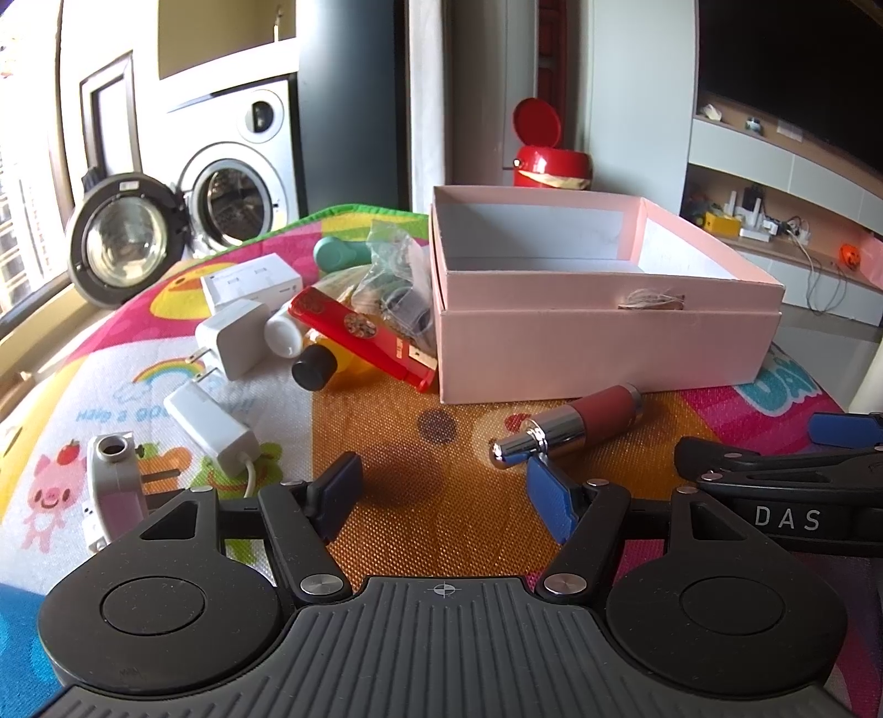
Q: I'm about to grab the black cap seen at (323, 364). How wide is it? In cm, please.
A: 1.9 cm.
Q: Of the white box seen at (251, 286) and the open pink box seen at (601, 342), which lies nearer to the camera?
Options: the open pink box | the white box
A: the open pink box
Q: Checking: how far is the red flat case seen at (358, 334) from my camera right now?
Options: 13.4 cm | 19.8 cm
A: 19.8 cm
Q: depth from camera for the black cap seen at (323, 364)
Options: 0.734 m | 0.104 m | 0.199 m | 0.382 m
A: 0.199 m
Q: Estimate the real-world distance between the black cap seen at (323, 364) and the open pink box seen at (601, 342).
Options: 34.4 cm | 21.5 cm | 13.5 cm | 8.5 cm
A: 13.5 cm
